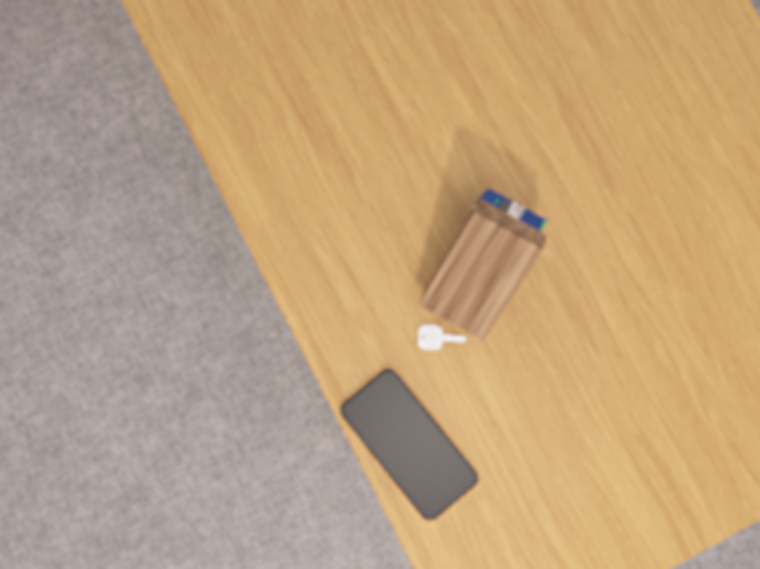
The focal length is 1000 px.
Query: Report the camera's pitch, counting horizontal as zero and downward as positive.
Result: 87°
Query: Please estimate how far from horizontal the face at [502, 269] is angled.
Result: 36°
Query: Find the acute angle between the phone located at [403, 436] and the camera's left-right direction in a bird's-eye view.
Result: 51°
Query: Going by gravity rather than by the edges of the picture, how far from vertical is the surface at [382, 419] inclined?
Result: 90°
